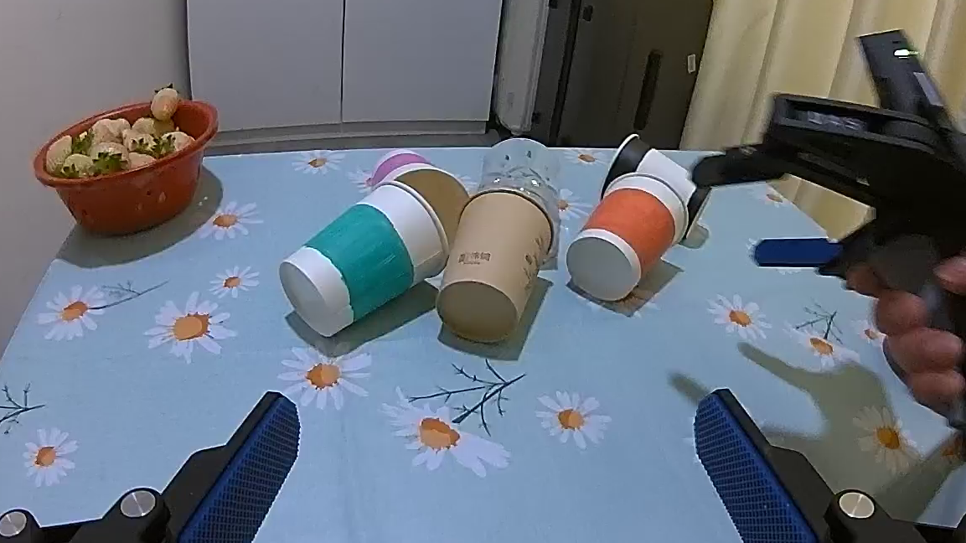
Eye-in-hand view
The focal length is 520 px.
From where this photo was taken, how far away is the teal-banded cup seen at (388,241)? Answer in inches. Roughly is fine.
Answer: 12
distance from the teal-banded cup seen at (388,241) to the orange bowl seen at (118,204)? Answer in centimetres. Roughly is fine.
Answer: 24
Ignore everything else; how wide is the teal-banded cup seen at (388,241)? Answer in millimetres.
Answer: 60
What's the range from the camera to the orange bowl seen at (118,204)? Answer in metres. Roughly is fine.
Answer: 0.33
